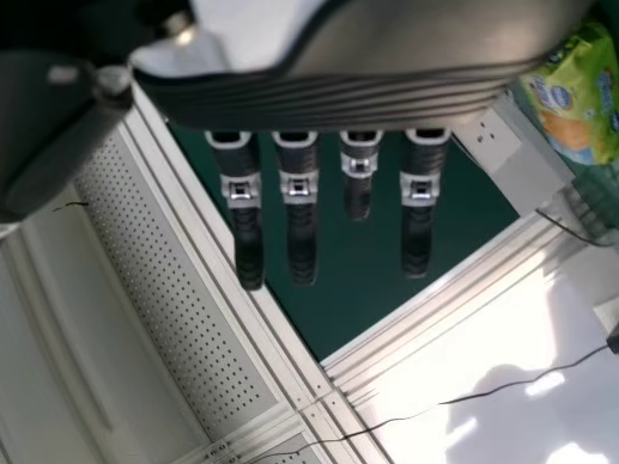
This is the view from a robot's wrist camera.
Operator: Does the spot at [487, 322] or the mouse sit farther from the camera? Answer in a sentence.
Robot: The camera can't see the mouse from here.
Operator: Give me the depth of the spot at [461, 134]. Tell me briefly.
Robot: Roughly 68.3 cm.
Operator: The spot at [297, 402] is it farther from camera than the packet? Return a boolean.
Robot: True
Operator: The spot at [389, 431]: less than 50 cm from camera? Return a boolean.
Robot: False
